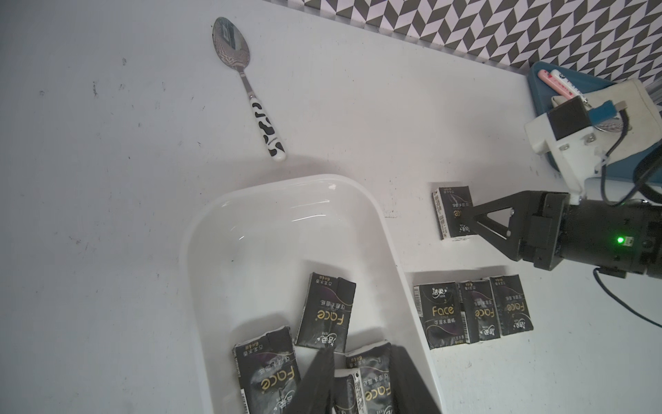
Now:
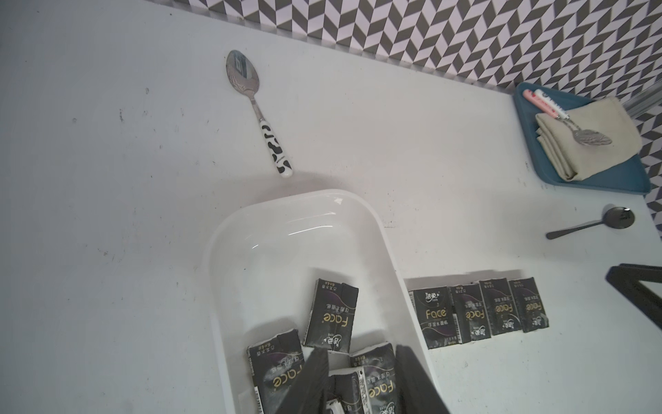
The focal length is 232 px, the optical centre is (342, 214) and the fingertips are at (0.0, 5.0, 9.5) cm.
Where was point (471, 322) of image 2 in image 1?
[480, 321]
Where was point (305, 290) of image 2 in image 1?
[298, 284]
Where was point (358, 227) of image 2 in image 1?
[356, 216]
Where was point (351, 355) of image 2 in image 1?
[346, 355]
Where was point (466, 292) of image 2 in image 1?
[476, 288]
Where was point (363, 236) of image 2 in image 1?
[361, 227]
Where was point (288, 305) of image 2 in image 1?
[281, 300]
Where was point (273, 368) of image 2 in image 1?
[261, 370]
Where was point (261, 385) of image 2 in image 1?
[248, 387]
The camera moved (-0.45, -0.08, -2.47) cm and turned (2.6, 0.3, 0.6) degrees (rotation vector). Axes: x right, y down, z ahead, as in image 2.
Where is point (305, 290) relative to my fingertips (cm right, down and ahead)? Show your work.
In image 1: (298, 284)
Lens distortion: small
With the camera's turn undone = (298, 284) rotated by (-2.6, -0.3, -0.6) degrees = (297, 296)
Shift in x = 297 - 305 = -8 px, too small to triangulate
Depth by eye ≈ 26.5 cm
Right of the camera ≈ -4.2 cm
Down from the camera ≈ 8.1 cm
Offset = (right, down, depth) - fingertips = (-4.2, 8.1, 26.5) - (0.0, 5.0, 9.5) = (-4.2, 3.1, 17.0) cm
If I closed now, would that point be between the fingertips? no
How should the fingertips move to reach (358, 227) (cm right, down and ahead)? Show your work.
In image 1: (356, 216)
Lens distortion: small
With the camera's turn undone = (356, 216) rotated by (-2.6, -0.3, -0.6) degrees = (355, 226)
Shift in x = 355 - 358 = -3 px, too small to triangulate
Depth by eye ≈ 28.0 cm
Right of the camera ≈ 1.9 cm
Down from the camera ≈ 1.4 cm
Offset = (right, down, depth) - fingertips = (1.9, 1.4, 28.0) - (0.0, 5.0, 9.5) = (1.9, -3.6, 18.5) cm
If I closed now, would that point be between the fingertips? no
